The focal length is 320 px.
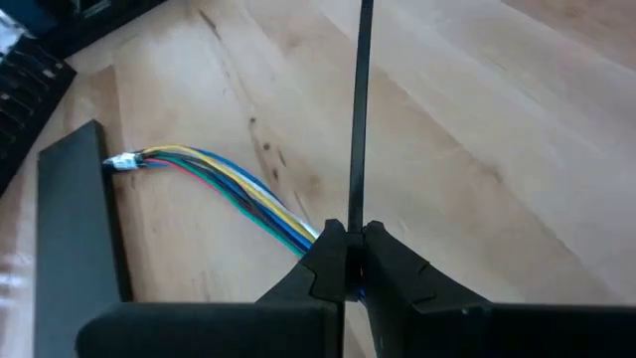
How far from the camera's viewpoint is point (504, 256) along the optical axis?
131 millimetres

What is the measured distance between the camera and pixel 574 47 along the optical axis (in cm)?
17.1

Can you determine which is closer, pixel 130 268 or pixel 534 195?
pixel 534 195

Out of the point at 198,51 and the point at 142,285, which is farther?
the point at 198,51

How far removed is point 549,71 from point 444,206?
9.6 centimetres

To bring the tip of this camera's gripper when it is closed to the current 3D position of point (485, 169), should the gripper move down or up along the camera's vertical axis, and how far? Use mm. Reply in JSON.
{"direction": "up", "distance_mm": 25}

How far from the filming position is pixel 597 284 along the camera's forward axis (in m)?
0.118

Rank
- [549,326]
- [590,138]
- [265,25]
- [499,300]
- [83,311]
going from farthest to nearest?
[265,25]
[83,311]
[590,138]
[499,300]
[549,326]

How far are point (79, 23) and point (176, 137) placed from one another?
21.4cm

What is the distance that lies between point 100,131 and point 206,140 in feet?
0.330

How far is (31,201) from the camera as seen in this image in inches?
9.13

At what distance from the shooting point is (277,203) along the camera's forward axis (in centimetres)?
16.7

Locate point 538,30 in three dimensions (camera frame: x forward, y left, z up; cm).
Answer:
(18.3, -12.5, 8.7)

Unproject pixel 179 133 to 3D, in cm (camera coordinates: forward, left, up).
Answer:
(22.4, 9.8, 3.4)

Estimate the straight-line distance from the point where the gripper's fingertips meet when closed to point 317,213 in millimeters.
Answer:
55

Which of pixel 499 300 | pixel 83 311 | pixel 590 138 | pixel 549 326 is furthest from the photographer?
pixel 83 311

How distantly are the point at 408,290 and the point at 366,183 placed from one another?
10.5 cm

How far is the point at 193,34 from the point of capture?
11.30 inches

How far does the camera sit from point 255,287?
152mm

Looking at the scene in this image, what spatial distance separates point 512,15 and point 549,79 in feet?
0.185

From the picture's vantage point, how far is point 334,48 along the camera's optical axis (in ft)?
0.737

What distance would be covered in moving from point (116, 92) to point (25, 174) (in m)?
0.094

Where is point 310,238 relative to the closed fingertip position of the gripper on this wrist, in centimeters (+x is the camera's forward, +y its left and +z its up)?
(4.3, 1.5, -0.7)

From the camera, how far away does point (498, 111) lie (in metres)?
0.164

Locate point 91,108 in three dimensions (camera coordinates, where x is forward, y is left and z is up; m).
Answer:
(0.272, 0.195, 0.063)

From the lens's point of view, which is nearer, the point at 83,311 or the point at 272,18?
the point at 83,311

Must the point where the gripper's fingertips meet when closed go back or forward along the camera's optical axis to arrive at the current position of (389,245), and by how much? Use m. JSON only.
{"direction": "back", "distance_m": 0.025}
